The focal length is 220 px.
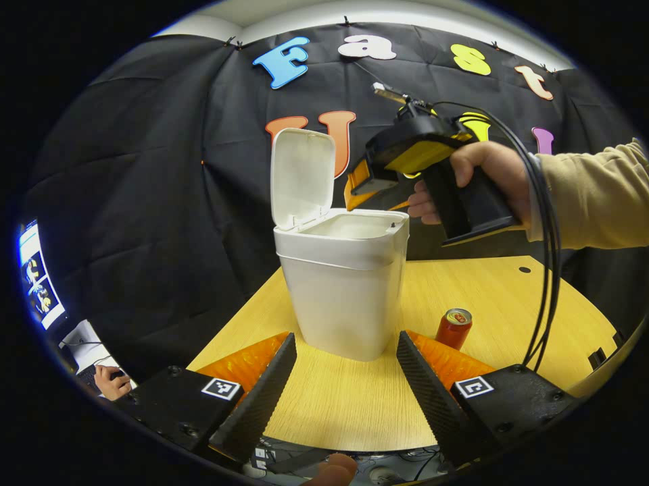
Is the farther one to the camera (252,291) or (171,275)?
(252,291)

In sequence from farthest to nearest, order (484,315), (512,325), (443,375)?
(484,315)
(512,325)
(443,375)

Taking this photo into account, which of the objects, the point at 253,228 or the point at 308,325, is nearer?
the point at 308,325

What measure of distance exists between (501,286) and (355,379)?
546 millimetres

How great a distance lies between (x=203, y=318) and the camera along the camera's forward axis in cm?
74.9

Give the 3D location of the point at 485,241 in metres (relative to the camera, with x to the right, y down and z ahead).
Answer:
(0.614, -0.013, 0.667)

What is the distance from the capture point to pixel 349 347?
1.162ft

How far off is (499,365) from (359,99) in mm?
931

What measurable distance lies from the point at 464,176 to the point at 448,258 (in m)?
0.682

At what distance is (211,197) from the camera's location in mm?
746

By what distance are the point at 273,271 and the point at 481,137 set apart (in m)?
0.965

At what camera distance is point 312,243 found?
0.299 meters

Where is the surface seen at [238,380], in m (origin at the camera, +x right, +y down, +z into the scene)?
(-0.046, 0.077, 0.082)

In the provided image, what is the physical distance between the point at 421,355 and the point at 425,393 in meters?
0.028

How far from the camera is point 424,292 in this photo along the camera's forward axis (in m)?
0.556

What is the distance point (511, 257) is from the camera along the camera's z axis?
2.130ft

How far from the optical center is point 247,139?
674mm

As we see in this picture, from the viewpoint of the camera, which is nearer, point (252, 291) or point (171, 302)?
point (171, 302)

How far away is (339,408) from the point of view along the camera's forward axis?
0.819 ft

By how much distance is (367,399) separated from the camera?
26.1cm

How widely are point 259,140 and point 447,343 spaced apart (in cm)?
85.7

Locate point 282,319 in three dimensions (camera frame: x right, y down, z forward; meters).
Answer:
(-0.110, 0.216, 0.505)

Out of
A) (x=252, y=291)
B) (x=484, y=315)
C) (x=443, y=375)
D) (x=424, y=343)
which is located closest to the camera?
(x=443, y=375)
